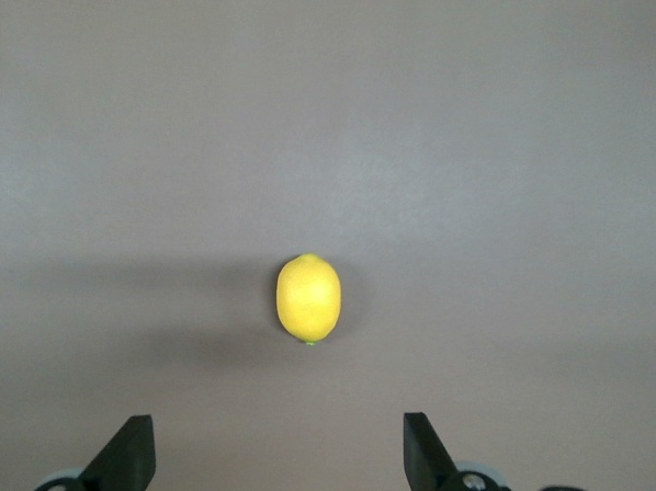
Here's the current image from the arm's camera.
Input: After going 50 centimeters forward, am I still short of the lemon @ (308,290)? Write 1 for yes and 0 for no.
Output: 0
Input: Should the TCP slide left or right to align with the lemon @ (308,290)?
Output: Compared with the jaws, the lemon @ (308,290) is off to the right.
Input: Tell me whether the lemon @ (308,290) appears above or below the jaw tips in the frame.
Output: In the frame, the lemon @ (308,290) is above the jaw tips.
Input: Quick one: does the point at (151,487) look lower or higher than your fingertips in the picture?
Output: The point at (151,487) is lower in the picture.
